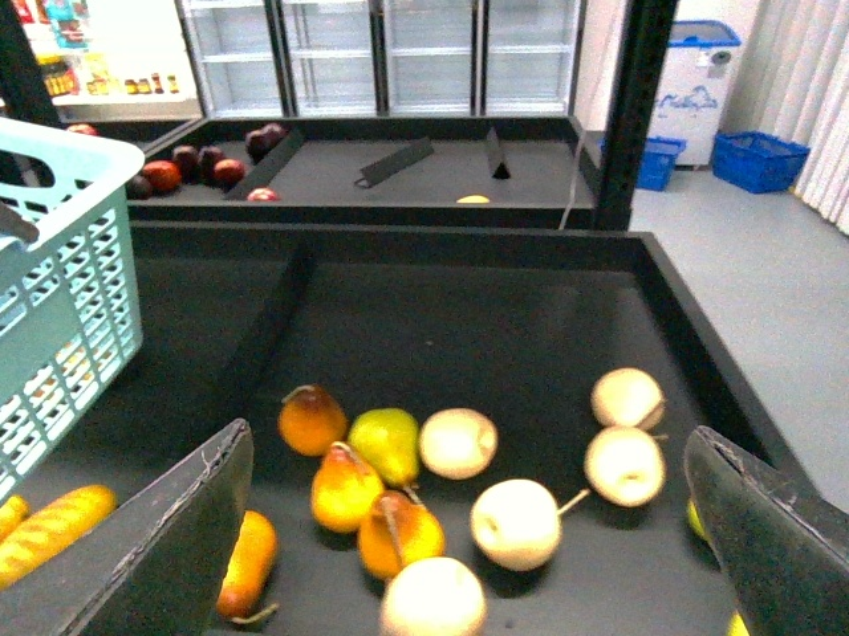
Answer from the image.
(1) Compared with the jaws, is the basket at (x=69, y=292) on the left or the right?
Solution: Left.
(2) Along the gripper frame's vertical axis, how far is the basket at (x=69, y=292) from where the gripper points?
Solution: Down 8.8 centimeters.
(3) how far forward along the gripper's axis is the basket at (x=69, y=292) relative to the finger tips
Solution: 23.9 centimeters.
